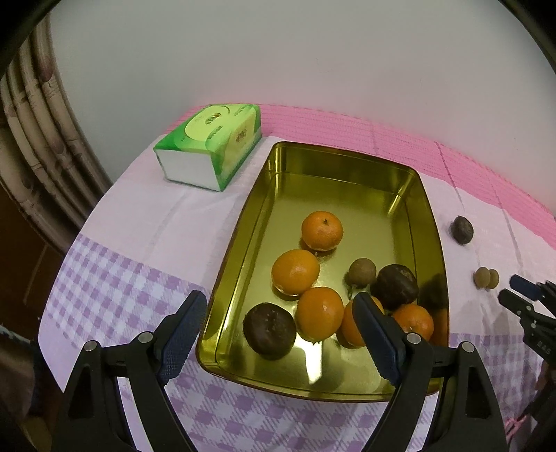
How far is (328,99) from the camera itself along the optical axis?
1.175 feet

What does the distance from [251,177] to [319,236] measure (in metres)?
0.13

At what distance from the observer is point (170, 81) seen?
37.5 centimetres

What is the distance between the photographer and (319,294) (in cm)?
14.9

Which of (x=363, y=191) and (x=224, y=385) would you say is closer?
(x=224, y=385)

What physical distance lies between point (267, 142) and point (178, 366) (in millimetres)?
311

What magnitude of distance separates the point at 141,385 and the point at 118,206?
29.1cm

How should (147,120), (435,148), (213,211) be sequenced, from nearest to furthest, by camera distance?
1. (213,211)
2. (435,148)
3. (147,120)

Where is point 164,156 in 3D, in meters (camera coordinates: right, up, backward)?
(-0.144, 0.099, -0.229)

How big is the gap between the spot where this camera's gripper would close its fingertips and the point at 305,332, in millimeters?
44

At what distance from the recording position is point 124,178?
0.28m

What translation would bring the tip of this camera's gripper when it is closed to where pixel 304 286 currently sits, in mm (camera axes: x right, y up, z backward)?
(20, -5, -31)

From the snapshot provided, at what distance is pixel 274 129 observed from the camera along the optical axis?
1.091 ft

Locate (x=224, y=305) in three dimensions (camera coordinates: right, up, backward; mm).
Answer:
(-43, -55, -157)

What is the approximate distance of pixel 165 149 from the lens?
8.63 inches

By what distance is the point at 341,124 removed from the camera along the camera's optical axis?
1.136 ft

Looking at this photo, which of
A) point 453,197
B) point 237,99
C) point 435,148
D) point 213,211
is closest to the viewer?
point 213,211

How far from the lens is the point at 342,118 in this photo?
0.36 metres

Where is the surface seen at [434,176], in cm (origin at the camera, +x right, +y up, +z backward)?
(26.0, 9.8, -27.7)

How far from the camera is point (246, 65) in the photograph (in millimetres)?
329

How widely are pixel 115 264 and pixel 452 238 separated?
1.380 feet

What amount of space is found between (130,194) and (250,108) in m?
0.22

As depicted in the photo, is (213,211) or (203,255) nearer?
(203,255)

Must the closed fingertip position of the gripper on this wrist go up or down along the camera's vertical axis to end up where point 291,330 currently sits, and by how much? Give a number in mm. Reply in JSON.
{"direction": "down", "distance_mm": 35}

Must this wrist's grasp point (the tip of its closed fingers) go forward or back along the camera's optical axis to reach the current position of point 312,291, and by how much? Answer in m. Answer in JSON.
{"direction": "forward", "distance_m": 0.022}

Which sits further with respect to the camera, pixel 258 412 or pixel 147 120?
pixel 147 120
